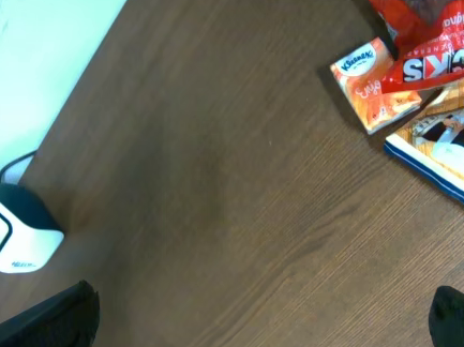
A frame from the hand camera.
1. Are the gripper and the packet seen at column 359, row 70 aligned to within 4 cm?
nope
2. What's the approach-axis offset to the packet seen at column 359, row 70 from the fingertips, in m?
0.261 m.
